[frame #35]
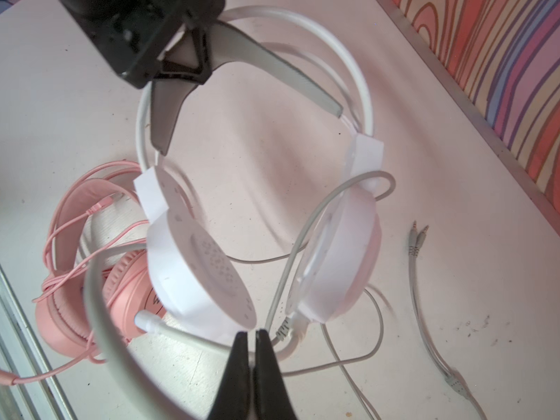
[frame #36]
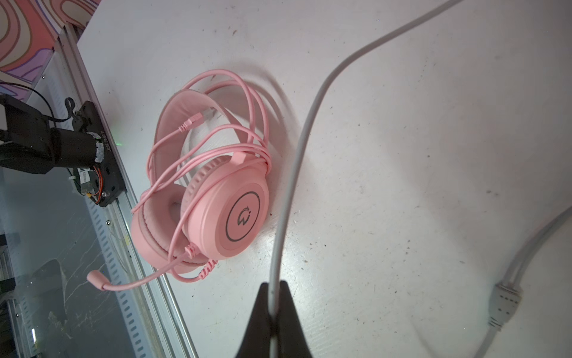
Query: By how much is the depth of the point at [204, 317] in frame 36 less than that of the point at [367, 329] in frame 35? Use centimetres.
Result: 5.4 centimeters
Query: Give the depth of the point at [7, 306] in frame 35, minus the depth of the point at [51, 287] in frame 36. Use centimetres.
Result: -14.6 centimeters
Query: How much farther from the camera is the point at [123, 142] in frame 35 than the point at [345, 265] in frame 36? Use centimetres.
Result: 12.1 centimeters
